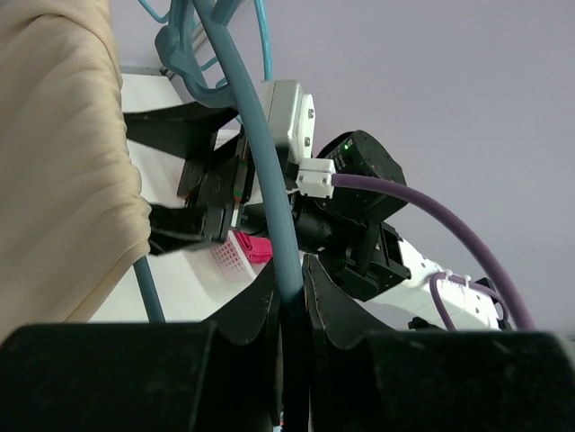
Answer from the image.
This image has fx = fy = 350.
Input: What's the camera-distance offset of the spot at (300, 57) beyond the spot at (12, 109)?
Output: 60.6 cm.
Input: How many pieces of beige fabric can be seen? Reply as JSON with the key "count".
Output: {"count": 1}
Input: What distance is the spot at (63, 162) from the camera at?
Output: 17.5 cm.
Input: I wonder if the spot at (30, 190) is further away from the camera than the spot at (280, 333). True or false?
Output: True.
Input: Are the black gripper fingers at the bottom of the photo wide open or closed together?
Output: The black gripper fingers are closed together.
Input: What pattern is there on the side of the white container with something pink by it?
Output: Rows of small holes
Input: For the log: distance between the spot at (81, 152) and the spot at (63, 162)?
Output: 1.0 cm.
